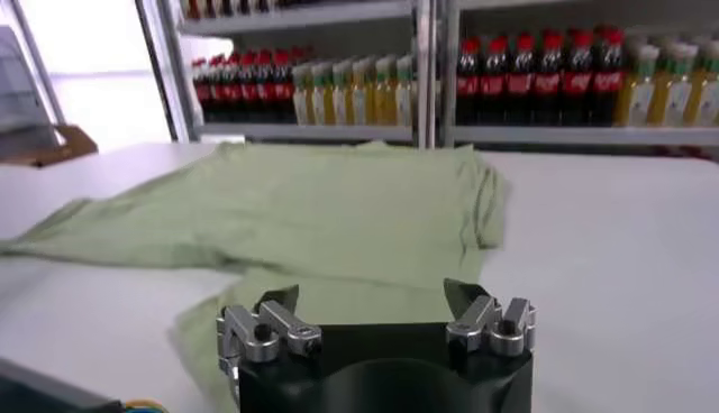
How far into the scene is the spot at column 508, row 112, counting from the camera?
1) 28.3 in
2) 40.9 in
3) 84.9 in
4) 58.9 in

1

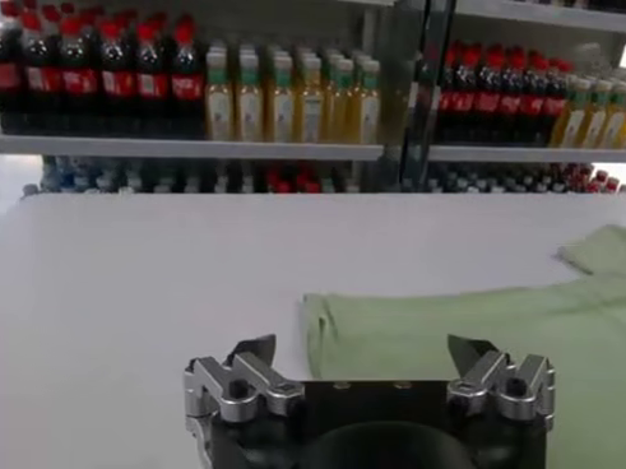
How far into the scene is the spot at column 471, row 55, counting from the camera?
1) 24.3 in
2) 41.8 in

2

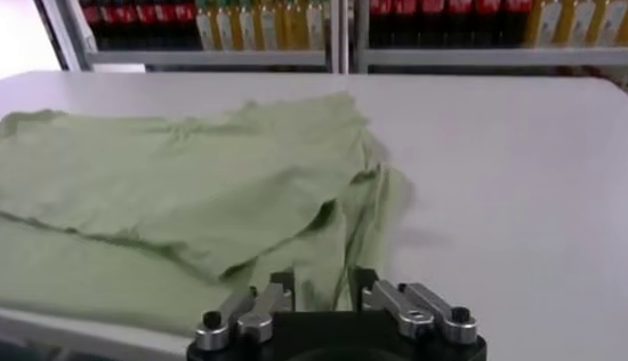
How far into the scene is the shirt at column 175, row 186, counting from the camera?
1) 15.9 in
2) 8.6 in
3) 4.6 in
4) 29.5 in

1

